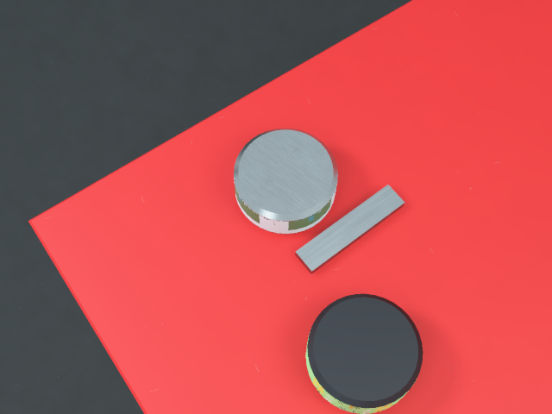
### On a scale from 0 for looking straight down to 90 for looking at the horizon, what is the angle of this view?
~24°

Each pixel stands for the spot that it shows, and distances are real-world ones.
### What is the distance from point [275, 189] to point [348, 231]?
~0.07 m

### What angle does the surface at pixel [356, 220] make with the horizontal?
~0°

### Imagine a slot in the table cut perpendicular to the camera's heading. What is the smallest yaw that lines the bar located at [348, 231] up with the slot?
~38°

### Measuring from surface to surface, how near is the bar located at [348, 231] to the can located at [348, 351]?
~0.03 m

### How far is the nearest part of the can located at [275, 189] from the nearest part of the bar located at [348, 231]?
~0.01 m

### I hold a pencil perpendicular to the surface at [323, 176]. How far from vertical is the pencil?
~0°

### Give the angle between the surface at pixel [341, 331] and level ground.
~0°

